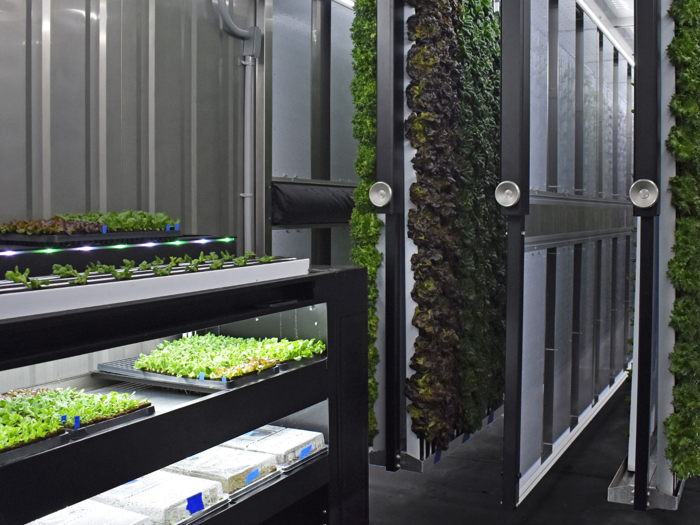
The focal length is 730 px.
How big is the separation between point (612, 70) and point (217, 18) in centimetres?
325

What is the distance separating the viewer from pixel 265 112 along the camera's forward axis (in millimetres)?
5475

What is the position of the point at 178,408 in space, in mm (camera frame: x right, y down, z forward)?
(-558, 476, 2414)

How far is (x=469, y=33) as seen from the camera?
4.67m

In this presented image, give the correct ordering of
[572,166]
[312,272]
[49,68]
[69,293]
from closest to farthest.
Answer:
1. [69,293]
2. [312,272]
3. [49,68]
4. [572,166]

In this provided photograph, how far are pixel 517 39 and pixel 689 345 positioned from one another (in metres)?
1.80

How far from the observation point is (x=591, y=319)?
535 centimetres

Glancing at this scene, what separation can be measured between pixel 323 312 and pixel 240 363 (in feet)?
1.60

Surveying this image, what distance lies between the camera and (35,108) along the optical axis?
383 centimetres

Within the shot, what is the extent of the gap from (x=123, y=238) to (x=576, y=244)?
9.33ft

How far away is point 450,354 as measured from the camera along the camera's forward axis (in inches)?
172

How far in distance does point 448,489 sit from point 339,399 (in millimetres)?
1284

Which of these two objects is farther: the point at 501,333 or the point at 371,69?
the point at 501,333

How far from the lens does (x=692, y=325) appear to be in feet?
12.3

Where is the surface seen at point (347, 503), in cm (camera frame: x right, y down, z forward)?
(-1, 108, 329)

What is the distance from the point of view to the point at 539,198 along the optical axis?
385 cm

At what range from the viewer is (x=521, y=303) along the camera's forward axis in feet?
11.5

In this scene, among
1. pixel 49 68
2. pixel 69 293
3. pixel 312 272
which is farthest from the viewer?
pixel 49 68

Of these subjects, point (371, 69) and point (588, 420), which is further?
point (588, 420)

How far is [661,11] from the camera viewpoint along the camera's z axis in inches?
144

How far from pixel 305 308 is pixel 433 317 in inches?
46.9

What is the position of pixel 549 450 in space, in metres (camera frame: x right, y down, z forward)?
(1.18, 1.11, 4.28)

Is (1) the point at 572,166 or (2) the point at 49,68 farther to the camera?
(1) the point at 572,166
